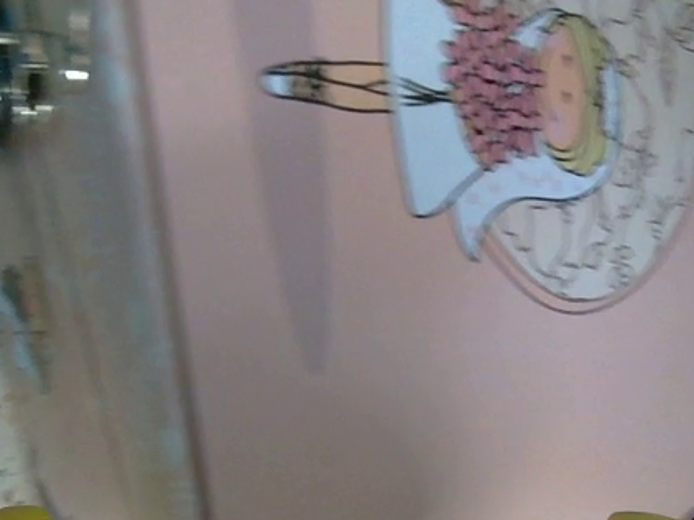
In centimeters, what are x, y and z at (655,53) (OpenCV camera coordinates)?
(6.9, -4.6, 14.9)

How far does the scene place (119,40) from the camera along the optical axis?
0.07 metres

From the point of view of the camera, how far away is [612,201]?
137 millimetres

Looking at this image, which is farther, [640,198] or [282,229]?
[640,198]

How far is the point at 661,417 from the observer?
15.6 cm

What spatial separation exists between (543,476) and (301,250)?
73mm

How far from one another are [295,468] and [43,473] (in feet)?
0.24

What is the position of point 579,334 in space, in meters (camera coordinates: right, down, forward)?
(0.046, 0.015, 0.129)

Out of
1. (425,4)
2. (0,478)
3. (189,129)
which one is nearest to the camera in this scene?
(189,129)

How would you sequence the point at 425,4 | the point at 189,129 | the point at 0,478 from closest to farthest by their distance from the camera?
the point at 189,129, the point at 425,4, the point at 0,478

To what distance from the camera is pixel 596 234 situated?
13.3cm

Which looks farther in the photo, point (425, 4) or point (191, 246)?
point (425, 4)

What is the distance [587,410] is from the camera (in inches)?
5.23

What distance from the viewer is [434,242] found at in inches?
3.94

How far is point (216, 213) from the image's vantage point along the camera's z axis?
0.245 feet

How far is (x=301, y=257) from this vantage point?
0.08 meters

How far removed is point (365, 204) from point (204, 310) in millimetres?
29

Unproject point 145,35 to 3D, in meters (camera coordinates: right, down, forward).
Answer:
(-0.022, -0.024, 0.069)

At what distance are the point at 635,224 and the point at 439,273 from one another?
66mm

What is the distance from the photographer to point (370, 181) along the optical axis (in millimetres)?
91

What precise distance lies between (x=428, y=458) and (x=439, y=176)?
0.04 metres

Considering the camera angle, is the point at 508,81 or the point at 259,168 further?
the point at 508,81
